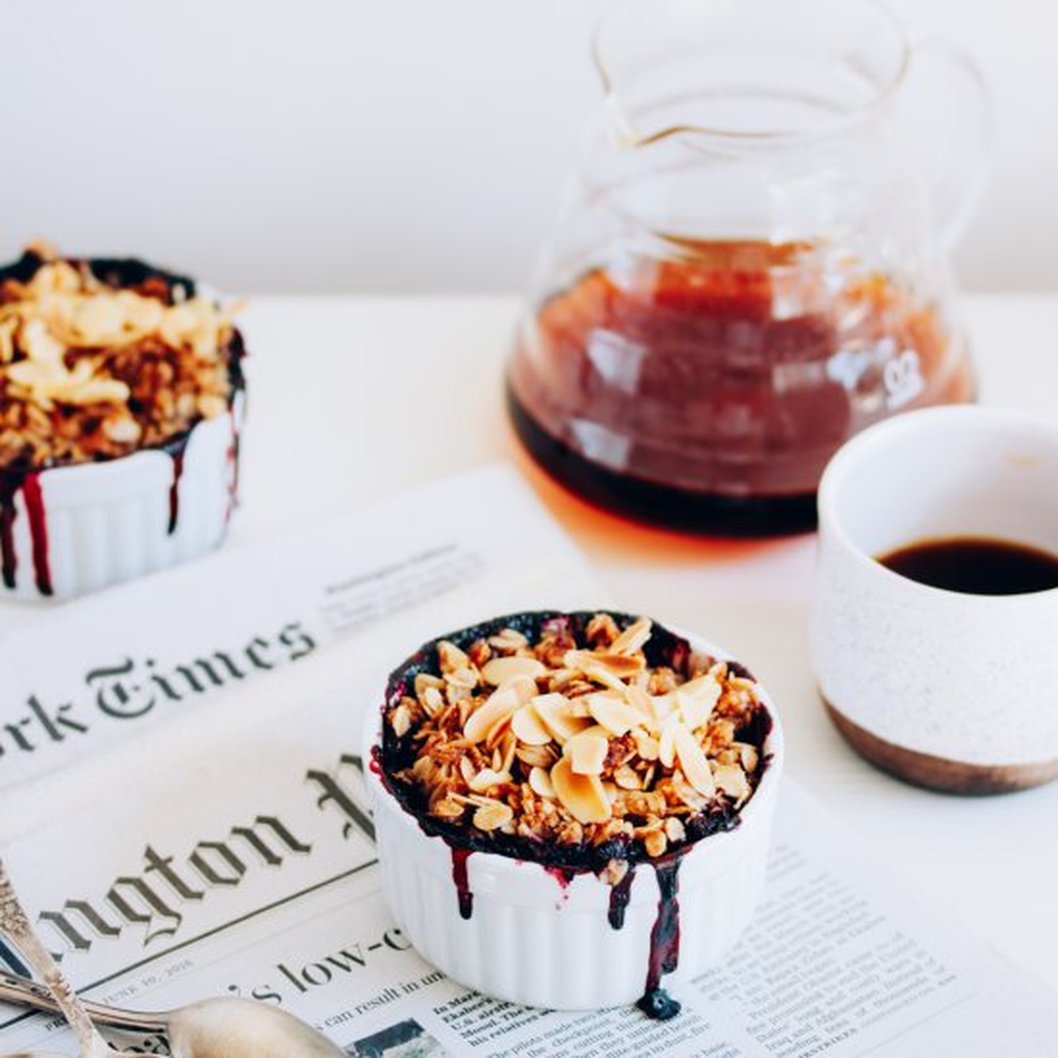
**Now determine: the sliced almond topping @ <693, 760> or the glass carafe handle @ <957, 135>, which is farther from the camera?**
The glass carafe handle

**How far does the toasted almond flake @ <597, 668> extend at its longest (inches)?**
0.6 in

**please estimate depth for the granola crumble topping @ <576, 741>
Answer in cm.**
58.6 cm

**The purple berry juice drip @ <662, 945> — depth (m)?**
0.582 m

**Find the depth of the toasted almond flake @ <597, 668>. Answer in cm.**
61.2 cm

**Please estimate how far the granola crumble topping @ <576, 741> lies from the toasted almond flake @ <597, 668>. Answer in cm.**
3.0 cm

